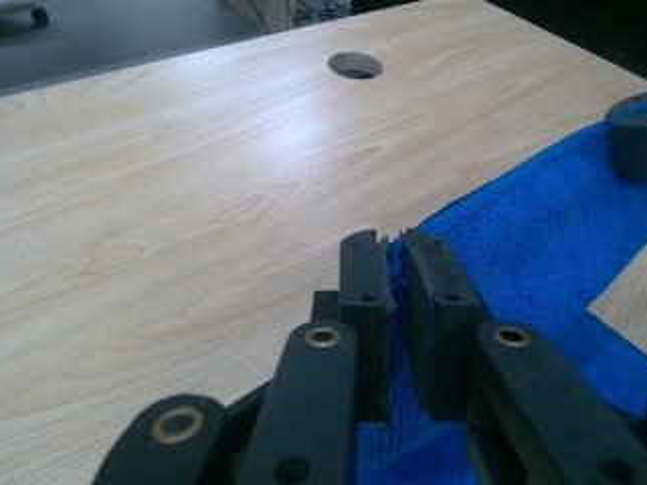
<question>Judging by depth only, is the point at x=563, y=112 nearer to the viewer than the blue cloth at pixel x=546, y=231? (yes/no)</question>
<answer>no</answer>
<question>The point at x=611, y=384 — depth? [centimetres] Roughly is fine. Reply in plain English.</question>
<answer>The estimated depth of the point at x=611, y=384 from the camera is 20cm.</answer>
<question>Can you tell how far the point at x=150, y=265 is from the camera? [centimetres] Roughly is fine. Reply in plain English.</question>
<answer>Looking through the camera, the point at x=150, y=265 is about 24cm away.</answer>
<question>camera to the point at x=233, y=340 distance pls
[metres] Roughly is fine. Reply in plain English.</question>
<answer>Seen from the camera, the point at x=233, y=340 lies at a depth of 0.21m.</answer>
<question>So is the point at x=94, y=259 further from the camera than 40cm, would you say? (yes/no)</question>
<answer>no</answer>
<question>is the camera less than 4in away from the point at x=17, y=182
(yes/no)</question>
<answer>no</answer>
